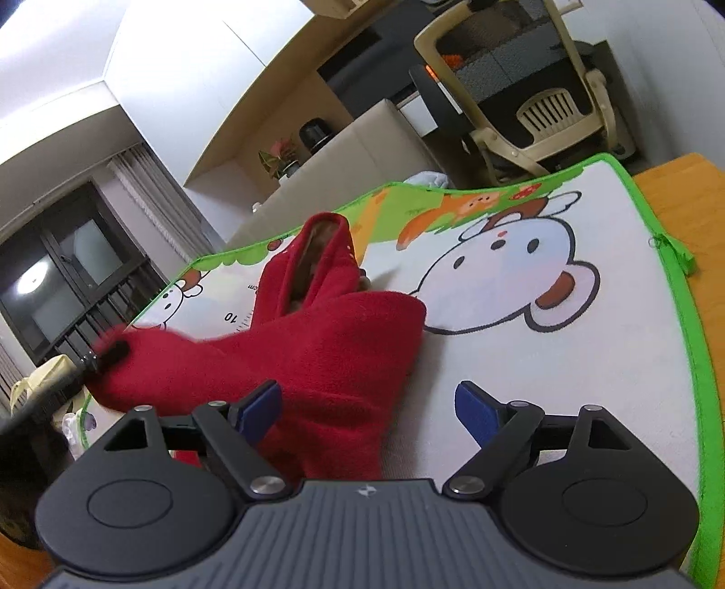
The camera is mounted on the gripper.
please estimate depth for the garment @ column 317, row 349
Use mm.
Approximately 172 mm.
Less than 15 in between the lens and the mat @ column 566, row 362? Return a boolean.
True
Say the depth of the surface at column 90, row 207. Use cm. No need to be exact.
Approximately 209 cm.
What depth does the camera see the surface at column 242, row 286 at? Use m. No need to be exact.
Approximately 0.78 m.
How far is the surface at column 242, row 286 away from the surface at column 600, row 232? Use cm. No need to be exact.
Approximately 75 cm.
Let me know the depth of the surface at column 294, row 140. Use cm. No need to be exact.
Approximately 196 cm.
